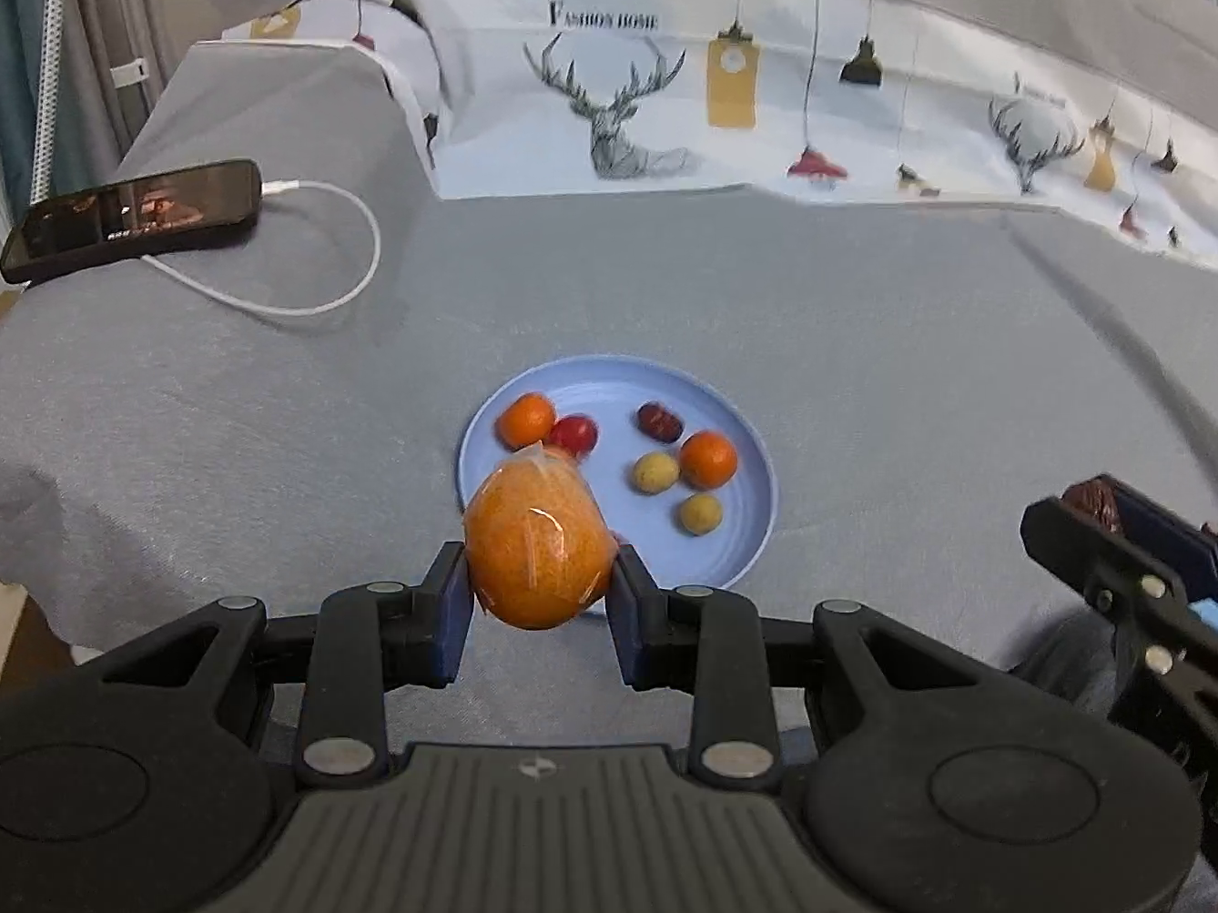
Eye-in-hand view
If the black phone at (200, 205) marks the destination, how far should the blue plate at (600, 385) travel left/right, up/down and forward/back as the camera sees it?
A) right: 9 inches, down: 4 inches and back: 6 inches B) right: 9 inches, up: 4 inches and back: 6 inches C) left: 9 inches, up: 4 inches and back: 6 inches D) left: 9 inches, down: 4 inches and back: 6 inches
C
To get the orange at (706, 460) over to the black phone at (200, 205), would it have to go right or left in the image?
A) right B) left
B
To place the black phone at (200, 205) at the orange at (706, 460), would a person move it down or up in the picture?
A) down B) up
A
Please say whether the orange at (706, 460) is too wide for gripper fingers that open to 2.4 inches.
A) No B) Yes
A
